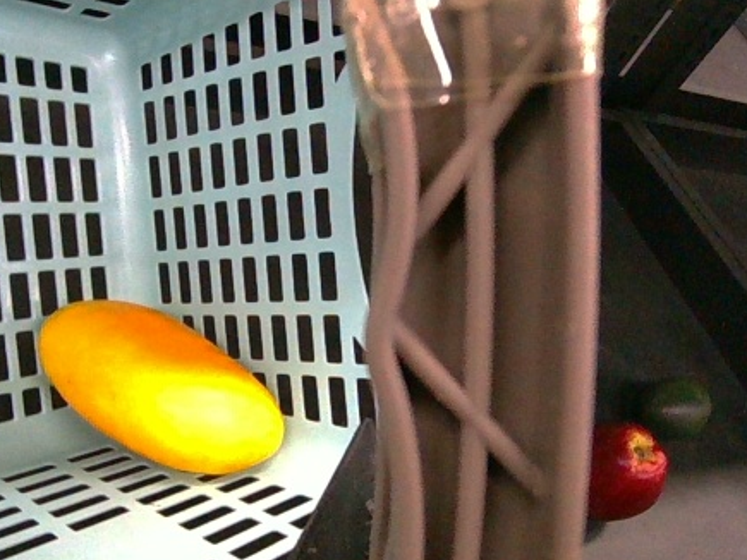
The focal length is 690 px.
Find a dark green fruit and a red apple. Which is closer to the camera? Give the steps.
Dark green fruit: at (675, 407), depth ≈ 67.3 cm
Red apple: at (627, 456), depth ≈ 55.6 cm
Depths: 55.6 < 67.3
Answer: red apple
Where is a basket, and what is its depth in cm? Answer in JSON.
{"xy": [47, 112], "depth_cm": 32.1}
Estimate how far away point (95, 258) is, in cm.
34.1
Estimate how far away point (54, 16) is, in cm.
31.3
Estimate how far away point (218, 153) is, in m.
0.311
